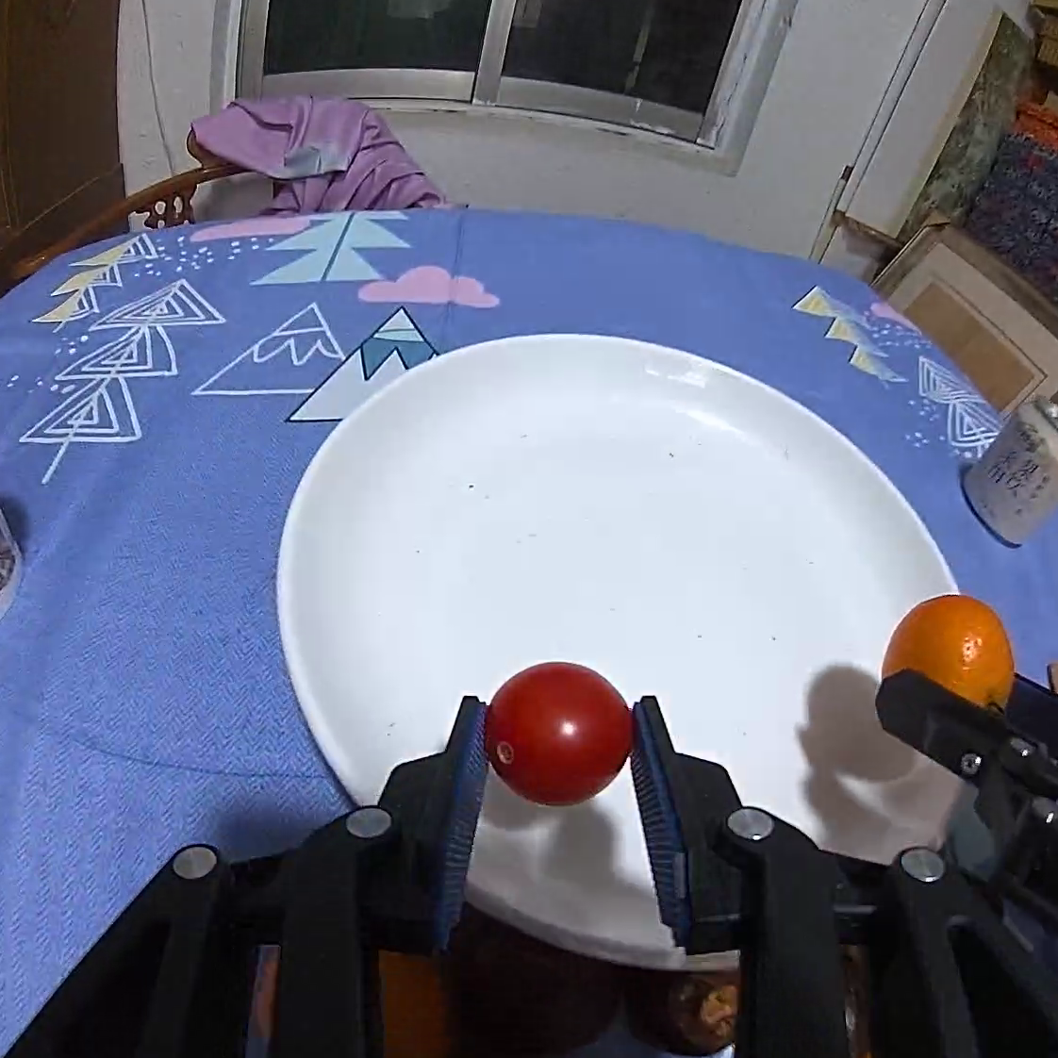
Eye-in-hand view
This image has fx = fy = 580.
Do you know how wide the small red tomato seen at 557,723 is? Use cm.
2.8 cm
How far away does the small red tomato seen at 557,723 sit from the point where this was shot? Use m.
0.104 m
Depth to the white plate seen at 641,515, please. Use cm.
23.4 cm
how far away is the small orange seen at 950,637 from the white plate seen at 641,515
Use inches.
5.2 in
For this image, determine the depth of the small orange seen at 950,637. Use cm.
13.3 cm
